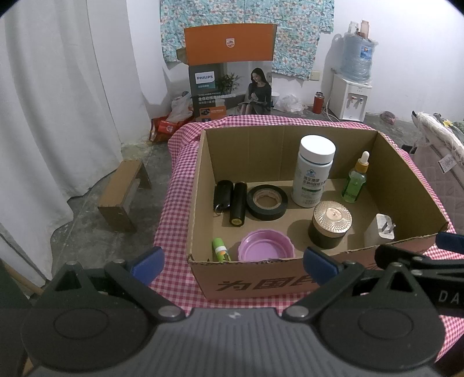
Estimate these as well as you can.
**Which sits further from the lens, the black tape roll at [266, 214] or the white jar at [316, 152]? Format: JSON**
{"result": "black tape roll"}

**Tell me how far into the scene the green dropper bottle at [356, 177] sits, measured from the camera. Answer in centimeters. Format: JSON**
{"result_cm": 30.7}

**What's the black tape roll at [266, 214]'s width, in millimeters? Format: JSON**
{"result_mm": 65}

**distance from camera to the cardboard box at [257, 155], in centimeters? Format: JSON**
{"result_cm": 35.0}

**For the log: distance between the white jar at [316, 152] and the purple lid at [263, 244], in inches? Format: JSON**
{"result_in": 5.7}

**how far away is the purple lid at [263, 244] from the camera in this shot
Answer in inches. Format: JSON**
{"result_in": 11.4}

